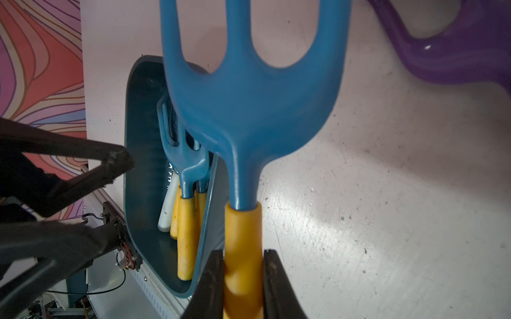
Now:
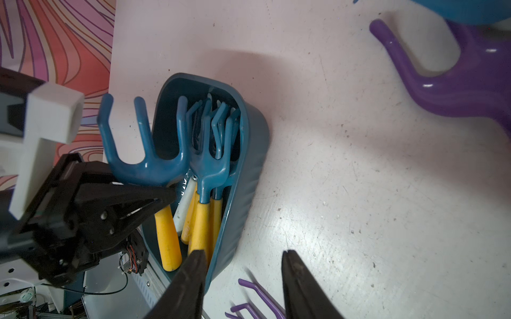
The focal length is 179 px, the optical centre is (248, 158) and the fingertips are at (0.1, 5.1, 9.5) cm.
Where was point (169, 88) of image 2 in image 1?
[138, 74]
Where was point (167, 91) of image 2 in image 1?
[138, 78]
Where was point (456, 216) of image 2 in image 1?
[452, 196]
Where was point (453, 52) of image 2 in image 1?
[452, 7]
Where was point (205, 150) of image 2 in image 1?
[181, 142]
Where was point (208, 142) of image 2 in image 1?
[184, 132]
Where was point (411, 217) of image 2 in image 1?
[404, 199]
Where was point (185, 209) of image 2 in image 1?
[171, 204]
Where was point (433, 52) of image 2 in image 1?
[428, 8]
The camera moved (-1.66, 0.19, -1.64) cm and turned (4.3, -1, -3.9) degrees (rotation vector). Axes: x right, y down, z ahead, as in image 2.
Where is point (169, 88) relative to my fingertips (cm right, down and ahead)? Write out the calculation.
In image 1: (138, 74)
Lens distortion: small, but non-square pixels can throw off triangulation
Estimated depth ≈ 24.4 cm
Right of the camera ≈ -10.6 cm
Down from the camera ≈ -9.0 cm
Offset = (right, down, depth) - fingertips = (-10.6, -9.0, 24.4) - (0.1, 5.1, 9.5) = (-10.7, -14.1, 14.9) cm
Is that point where the fingertips would close? no
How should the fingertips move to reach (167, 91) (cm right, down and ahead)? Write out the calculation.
In image 1: (138, 78)
Lens distortion: small, but non-square pixels can throw off triangulation
Estimated depth ≈ 24.8 cm
Right of the camera ≈ -11.1 cm
Down from the camera ≈ -8.7 cm
Offset = (right, down, depth) - fingertips = (-11.1, -8.7, 24.8) - (0.1, 5.1, 9.5) = (-11.2, -13.8, 15.3) cm
Is that point where the fingertips would close? no
